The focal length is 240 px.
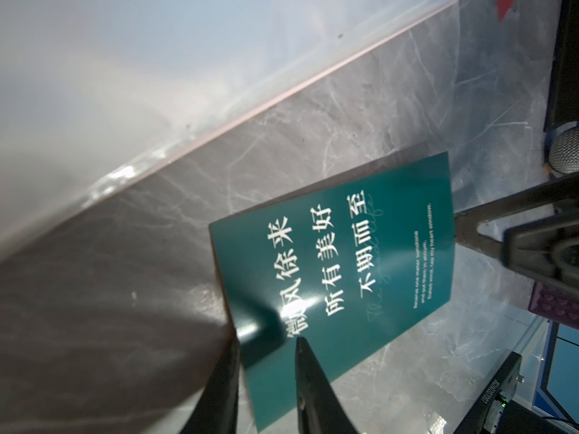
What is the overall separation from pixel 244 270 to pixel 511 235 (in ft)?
0.358

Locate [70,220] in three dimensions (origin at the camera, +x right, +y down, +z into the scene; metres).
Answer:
(-0.056, 0.001, 0.058)

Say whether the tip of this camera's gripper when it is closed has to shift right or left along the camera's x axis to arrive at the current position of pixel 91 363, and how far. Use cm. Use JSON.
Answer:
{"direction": "left", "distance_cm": 4.9}

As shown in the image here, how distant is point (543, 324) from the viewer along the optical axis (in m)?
0.482

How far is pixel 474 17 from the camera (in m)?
0.161

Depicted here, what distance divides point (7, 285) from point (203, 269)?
4.8 centimetres

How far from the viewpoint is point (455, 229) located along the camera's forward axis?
0.164m

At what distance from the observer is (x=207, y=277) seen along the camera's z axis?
0.083m

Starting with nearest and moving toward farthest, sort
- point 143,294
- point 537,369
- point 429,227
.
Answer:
1. point 143,294
2. point 429,227
3. point 537,369

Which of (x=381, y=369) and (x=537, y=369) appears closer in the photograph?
(x=381, y=369)

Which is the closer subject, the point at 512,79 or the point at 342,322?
the point at 342,322

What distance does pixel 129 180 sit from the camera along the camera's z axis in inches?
2.52

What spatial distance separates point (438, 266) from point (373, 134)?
9.5 centimetres

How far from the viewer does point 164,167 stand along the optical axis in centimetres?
6.9

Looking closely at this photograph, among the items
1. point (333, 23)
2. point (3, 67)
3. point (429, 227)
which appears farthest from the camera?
point (429, 227)

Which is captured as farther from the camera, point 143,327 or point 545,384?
point 545,384

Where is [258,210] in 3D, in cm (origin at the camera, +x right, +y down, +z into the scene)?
(-1.2, -0.2, 9.0)

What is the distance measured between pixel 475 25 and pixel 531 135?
0.544ft

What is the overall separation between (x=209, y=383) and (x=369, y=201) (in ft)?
0.315

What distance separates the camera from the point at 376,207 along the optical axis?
0.409 ft

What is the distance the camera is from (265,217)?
9.2cm

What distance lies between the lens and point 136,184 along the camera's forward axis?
0.214 feet

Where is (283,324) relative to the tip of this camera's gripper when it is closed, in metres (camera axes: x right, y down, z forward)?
(0.005, -0.006, 0.009)

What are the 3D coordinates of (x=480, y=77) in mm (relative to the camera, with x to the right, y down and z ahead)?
(131, -90, 179)

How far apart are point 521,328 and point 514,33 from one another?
0.383 meters

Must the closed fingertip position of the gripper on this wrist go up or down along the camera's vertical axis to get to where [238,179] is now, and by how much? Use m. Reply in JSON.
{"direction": "up", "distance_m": 0.061}

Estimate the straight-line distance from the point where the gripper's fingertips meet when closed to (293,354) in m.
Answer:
0.021
